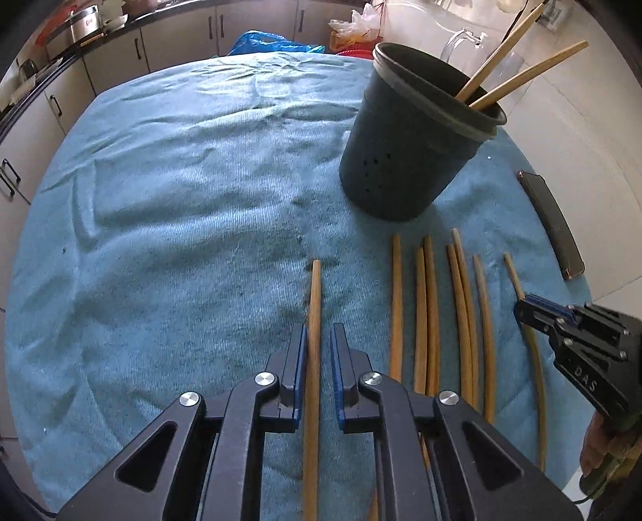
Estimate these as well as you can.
So how far away from us is the dark round holder near (413, 136) in this picture, in inches? A rough figure will do.
Answer:
4 in.
Which lies at a shorter distance from the camera: pixel (407, 160) or the blue towel near (181, 200)?
Answer:
Pixel (407, 160).
Tell me the distance between the camera and pixel (339, 177). (Unit: inches) A rough figure will do.
Answer:
7 in.
How far off is pixel (298, 189) from whoever took this picture, in inches? A rough figure will do.
Answer:
6 in.
What's the depth to pixel (124, 264), in inches? A rough figure will do.
Answer:
5 in.
